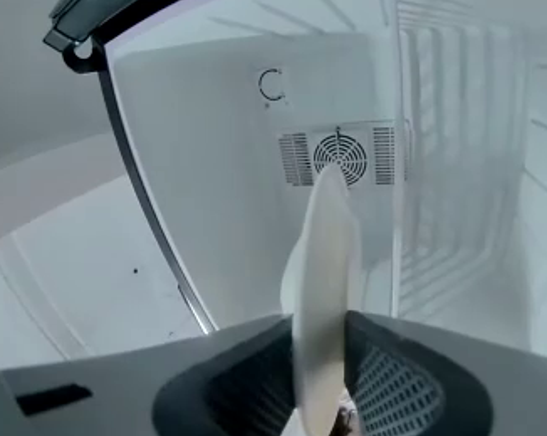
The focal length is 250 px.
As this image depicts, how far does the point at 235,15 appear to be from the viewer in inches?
6.18

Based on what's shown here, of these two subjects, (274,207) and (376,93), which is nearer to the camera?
(376,93)

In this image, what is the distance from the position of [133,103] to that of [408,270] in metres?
0.414

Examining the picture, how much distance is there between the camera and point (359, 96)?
0.963 feet

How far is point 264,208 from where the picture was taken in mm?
413

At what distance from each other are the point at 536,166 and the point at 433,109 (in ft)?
0.470

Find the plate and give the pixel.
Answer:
(321,252)

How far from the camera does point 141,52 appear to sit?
19.4 centimetres

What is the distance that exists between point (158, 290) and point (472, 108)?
325.1 cm

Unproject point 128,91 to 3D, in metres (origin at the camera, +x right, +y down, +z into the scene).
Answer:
(-0.136, -0.110, 0.206)

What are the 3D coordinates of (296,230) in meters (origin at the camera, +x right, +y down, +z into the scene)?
(0.040, 0.023, 0.461)

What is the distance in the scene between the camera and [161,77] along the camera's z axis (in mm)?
230

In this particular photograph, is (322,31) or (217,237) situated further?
(217,237)

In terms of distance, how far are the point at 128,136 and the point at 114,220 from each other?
2.648 m

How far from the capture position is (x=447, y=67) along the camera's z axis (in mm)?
224

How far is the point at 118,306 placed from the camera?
8.040 feet

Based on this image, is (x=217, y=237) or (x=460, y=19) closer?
(x=460, y=19)

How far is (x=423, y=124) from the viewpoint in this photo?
0.274m
